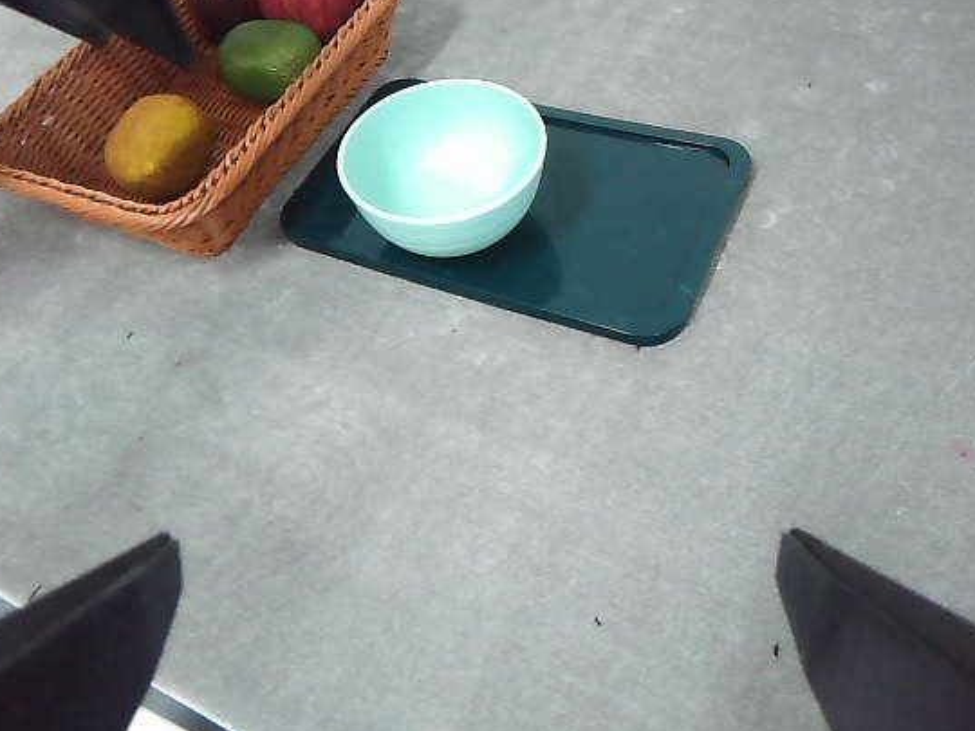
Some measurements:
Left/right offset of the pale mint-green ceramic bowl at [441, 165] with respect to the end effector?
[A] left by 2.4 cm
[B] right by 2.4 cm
[A]

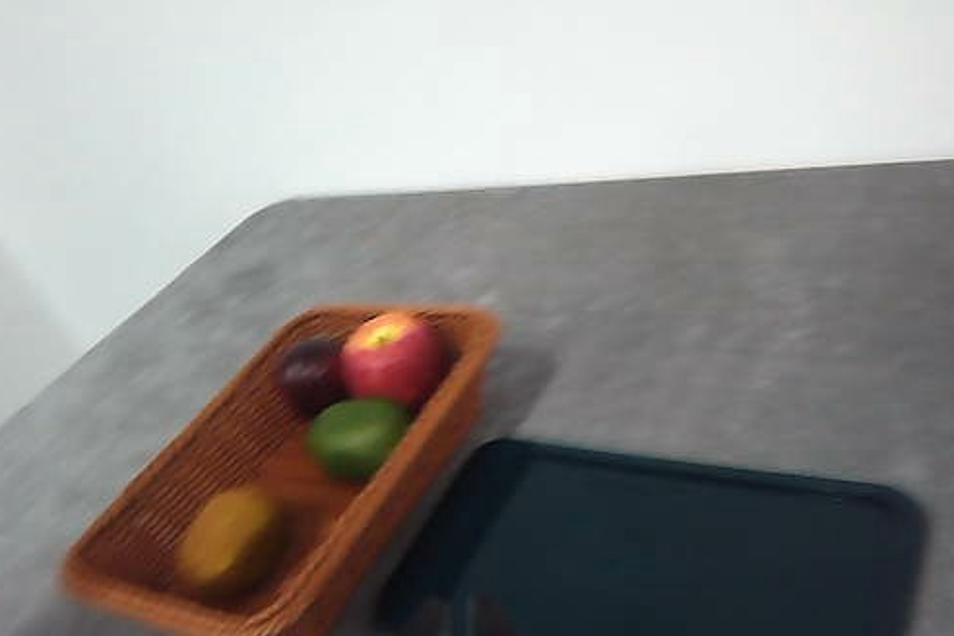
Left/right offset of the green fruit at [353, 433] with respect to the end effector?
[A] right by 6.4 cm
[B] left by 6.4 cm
[B]

